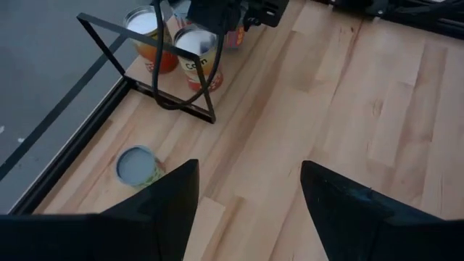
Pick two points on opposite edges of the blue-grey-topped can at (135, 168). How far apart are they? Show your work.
Actual size ≈ 6.3 cm
Edges: (120, 180), (154, 155)
Size in pixels = √((154 − 120)² + (180 − 155)²) = 42 px
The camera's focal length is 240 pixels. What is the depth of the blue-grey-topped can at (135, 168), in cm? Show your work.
Distance from the camera = focal length × actual size ÷ size in pixels = 240 × 6.3 ÷ 42 = 36.0 cm
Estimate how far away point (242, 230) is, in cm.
37.5
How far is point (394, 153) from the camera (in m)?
0.414
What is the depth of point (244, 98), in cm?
47.6
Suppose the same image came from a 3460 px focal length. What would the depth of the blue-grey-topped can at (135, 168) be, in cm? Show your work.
Distance from the camera = focal length × actual size ÷ size in pixels = 3460 × 6.3 ÷ 42 = 519.0 cm
